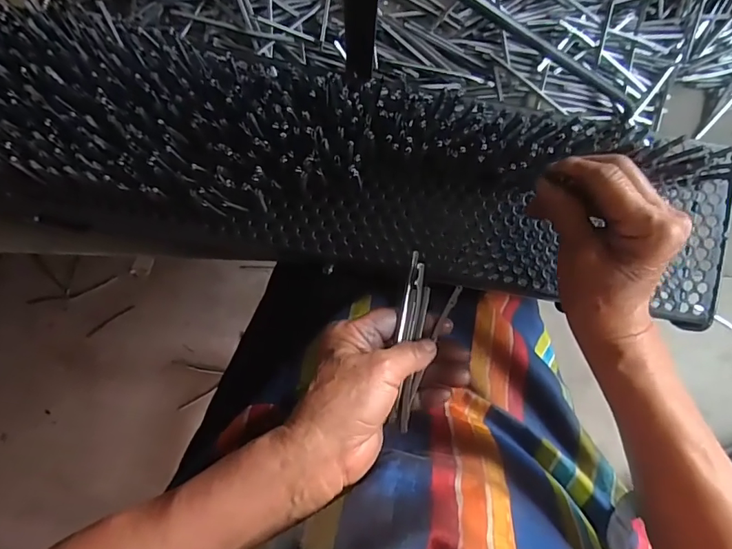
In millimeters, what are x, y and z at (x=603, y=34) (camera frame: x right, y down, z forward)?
(225, -227, 438)

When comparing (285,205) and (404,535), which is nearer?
(404,535)

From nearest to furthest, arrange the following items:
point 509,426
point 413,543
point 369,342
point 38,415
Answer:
point 413,543 < point 369,342 < point 509,426 < point 38,415

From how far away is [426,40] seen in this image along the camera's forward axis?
0.447 m

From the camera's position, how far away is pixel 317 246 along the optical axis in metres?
0.364

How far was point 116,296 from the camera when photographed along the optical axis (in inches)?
37.97

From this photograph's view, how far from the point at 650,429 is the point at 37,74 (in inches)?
17.87

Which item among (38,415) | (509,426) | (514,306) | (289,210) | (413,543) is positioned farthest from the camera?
(38,415)

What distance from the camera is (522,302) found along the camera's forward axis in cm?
48.1

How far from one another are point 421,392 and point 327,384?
3.68 inches

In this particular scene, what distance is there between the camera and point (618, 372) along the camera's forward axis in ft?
0.960

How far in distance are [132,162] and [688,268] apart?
420 millimetres

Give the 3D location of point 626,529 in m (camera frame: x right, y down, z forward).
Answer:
(0.205, 0.200, 0.370)

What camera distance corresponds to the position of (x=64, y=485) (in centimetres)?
92.6

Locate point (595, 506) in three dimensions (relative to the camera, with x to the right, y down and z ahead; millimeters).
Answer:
(187, 188, 384)

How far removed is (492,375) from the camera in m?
0.440

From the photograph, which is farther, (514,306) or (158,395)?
(158,395)

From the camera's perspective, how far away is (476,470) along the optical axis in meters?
0.316

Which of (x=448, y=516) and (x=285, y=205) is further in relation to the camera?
(x=285, y=205)

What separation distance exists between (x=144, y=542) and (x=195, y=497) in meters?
0.032

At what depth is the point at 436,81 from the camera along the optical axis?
1.482ft

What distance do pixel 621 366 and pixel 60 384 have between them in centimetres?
100.3

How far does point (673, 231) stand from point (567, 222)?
58 mm
